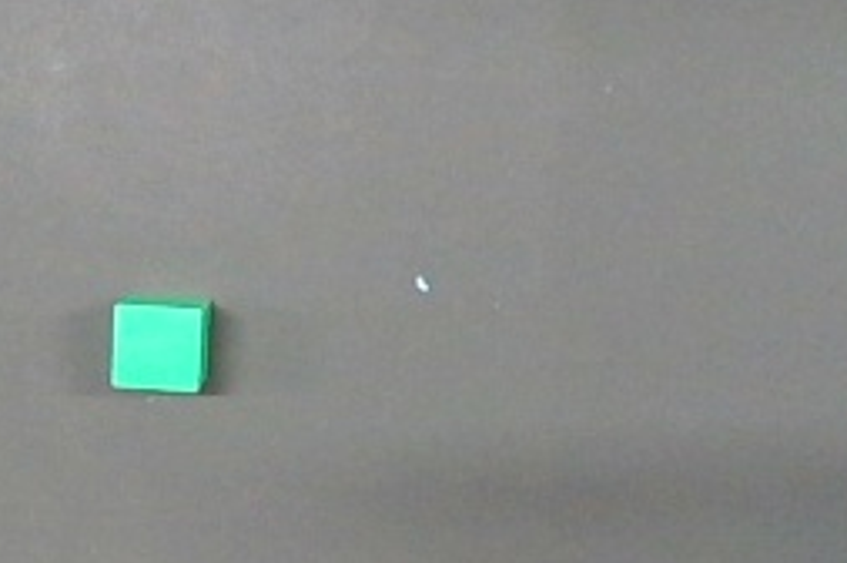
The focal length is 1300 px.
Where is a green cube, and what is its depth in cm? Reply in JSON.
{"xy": [162, 350], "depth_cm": 54.9}
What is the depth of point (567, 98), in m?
0.557
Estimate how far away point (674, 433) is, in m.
0.577
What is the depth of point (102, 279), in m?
0.564
